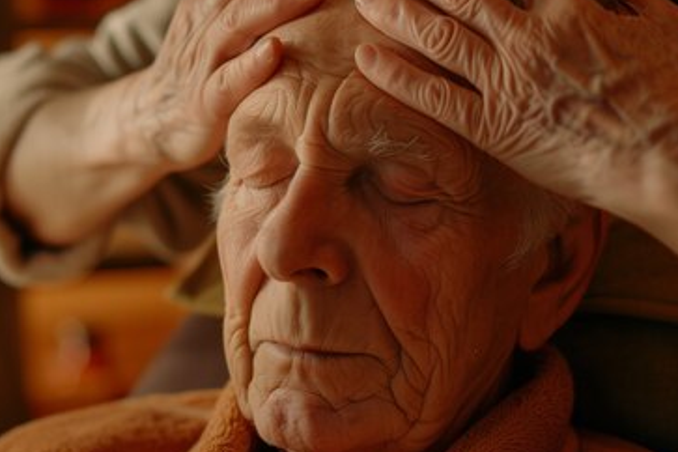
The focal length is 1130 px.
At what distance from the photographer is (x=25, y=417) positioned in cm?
303

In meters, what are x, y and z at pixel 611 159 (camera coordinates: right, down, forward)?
(0.21, -0.05, 0.85)

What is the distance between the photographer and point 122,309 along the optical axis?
11.5ft

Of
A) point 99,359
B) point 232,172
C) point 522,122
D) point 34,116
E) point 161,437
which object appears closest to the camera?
point 522,122

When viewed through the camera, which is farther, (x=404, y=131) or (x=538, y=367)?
(x=538, y=367)

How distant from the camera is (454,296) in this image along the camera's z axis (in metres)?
0.99

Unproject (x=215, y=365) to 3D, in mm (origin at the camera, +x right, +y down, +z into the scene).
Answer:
(-162, 183, 1500)

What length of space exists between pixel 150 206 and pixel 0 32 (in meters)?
1.48

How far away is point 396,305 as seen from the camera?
964mm

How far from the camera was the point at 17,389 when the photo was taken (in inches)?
118

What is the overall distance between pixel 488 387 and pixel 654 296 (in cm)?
21

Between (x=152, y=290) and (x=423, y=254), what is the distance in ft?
8.58

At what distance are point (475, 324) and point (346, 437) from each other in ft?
0.50

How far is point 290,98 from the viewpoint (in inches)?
38.5

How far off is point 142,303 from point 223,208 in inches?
98.9

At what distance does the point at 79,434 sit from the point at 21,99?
548mm

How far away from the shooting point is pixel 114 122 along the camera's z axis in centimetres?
136

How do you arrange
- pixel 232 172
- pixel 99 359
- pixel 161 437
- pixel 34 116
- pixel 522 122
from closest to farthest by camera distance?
pixel 522 122
pixel 232 172
pixel 161 437
pixel 34 116
pixel 99 359

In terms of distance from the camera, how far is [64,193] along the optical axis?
4.99 ft

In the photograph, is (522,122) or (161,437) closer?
(522,122)

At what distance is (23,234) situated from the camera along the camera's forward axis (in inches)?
65.4

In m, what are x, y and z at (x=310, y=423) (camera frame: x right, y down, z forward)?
(-0.02, 0.17, 0.97)

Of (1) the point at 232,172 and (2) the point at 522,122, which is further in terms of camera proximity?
(1) the point at 232,172
